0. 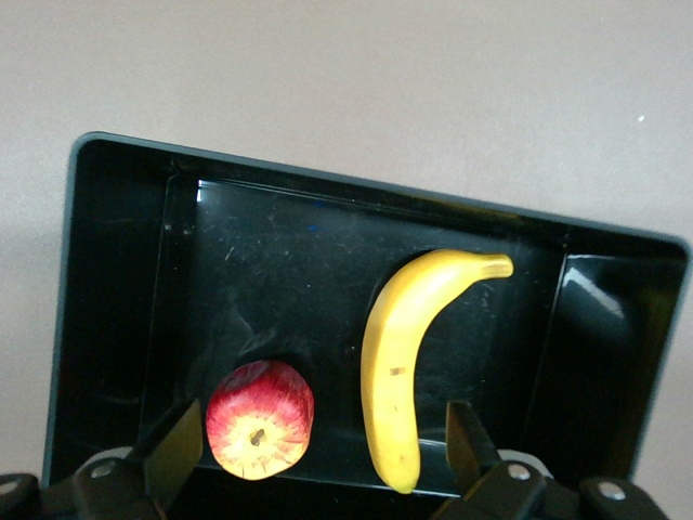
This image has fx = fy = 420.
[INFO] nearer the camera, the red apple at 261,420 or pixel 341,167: the red apple at 261,420
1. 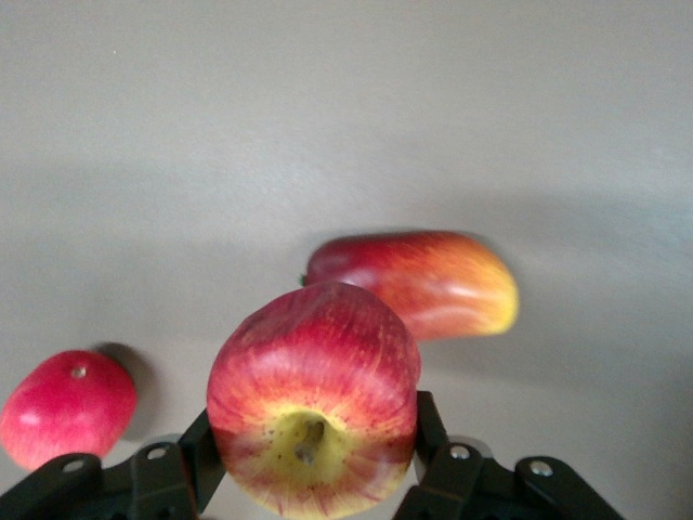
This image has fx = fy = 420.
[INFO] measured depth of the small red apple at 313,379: 11.6 cm
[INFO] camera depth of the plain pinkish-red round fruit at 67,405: 26.5 cm
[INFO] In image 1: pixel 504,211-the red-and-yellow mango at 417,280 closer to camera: the red-and-yellow mango at 417,280
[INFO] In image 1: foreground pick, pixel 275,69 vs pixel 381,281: pixel 381,281
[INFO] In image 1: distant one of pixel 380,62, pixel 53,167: pixel 53,167
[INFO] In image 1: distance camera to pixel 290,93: 26.9 cm
